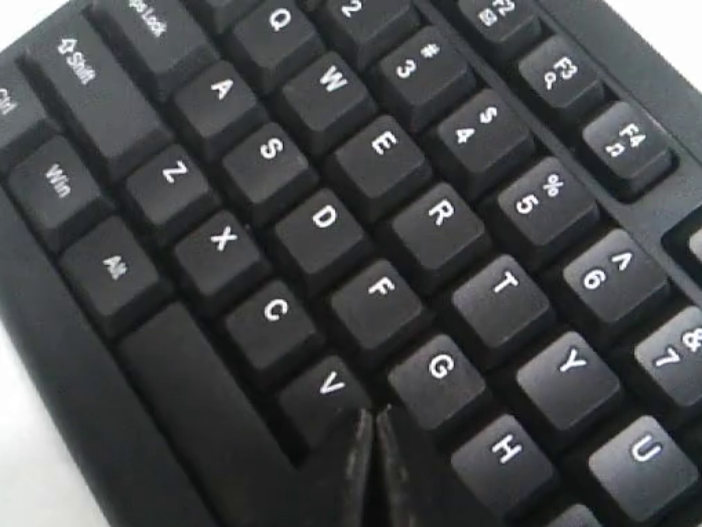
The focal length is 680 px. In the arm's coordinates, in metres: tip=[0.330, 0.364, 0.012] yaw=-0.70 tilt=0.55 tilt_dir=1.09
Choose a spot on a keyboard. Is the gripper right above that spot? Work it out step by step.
Keyboard: at (250, 220)
Spot straight below the gripper: (376, 491)
Error right in the picture ≈ -0.027 m
Error up in the picture ≈ 0.053 m
Picture right, in the arm's axes = (cos(yaw), sin(yaw)) = (cos(-0.70), sin(-0.70)) = (0.765, -0.644)
Picture up, in the arm's axes = (-sin(yaw), cos(yaw)) = (0.644, 0.765)
Move = error right × picture right + error up × picture up = -0.027 × (0.765, -0.644) + 0.053 × (0.644, 0.765) = (0.013, 0.058) m
New position = tip + move = (0.330, 0.364) + (0.013, 0.058) = (0.343, 0.422) m
Length of the move = √(0.013² + 0.058²) = 0.059 m
Lined up (within 0.02 m)? 0.059 ≥ 0.02, so no
